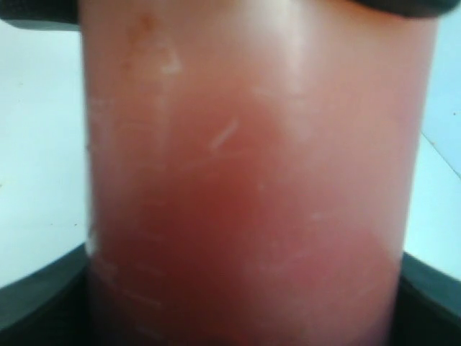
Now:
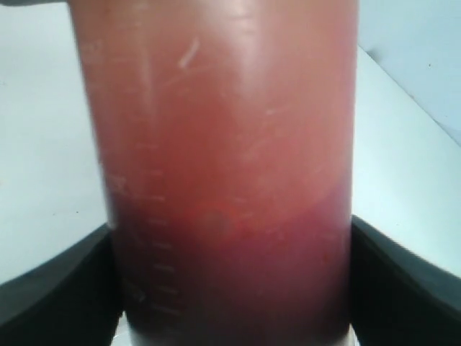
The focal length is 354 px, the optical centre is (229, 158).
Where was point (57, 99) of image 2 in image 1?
[71, 106]
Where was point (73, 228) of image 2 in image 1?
[68, 242]
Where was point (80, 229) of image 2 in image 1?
[74, 245]
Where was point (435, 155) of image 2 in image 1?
[453, 208]
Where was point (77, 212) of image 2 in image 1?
[74, 226]
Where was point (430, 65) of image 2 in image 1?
[455, 114]
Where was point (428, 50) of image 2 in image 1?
[455, 99]
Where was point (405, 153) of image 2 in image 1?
[422, 202]
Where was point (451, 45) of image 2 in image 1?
out of view
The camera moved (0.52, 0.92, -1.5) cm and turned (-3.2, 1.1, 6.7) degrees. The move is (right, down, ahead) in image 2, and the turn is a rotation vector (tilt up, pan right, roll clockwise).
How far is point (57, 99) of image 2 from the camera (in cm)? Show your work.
In image 1: (71, 106)
Lens distortion: small
Without the rotation = (71, 106) rotated by (3.2, -1.1, -6.7) degrees = (55, 105)
Disparity in y = 105 - 99 = 6 px, too small to triangulate
Estimated depth ~ 49.2 cm
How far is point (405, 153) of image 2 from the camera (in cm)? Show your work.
In image 1: (422, 202)
Lens distortion: small
Without the rotation = (422, 202) rotated by (3.2, -1.1, -6.7) degrees = (415, 160)
Disparity in x = 415 - 405 = 10 px
Pixels from centre = 415 - 229 = 186 px
Depth = (focal length * move right - pixels from centre * move ahead) / disparity = (354 * 0.52 - 186 * (-1.5)) / 10 = (184.08 - (-279)) / 10 = 463.08 / 10 = 46.3 cm
